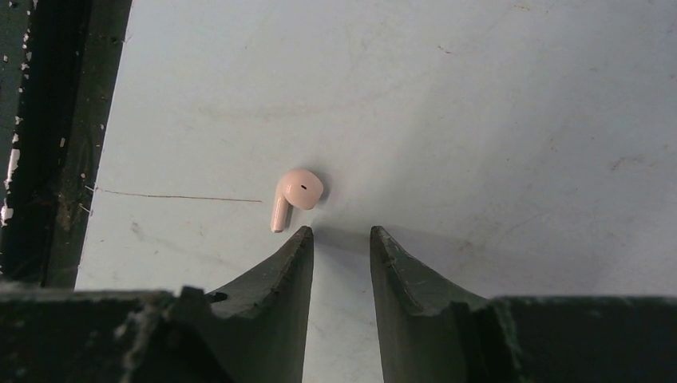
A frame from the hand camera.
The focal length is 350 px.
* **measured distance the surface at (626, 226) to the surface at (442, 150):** 3 inches.
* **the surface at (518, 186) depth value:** 6 inches.
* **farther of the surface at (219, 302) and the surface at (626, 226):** The surface at (626, 226).
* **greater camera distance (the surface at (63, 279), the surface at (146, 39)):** The surface at (63, 279).
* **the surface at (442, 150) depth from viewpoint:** 6 inches.
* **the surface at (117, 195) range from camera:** 6 inches.
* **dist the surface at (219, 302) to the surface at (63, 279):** 6 inches.
